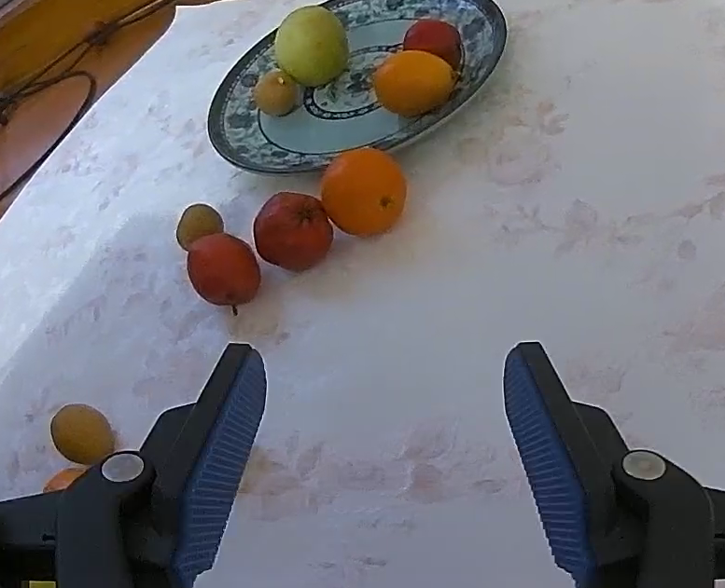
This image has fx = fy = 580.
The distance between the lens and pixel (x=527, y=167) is 234 millimeters.
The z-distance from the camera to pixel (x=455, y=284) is 215 millimeters.
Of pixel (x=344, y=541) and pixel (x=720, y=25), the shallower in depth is pixel (x=344, y=541).
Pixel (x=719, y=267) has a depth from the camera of 173 millimeters.
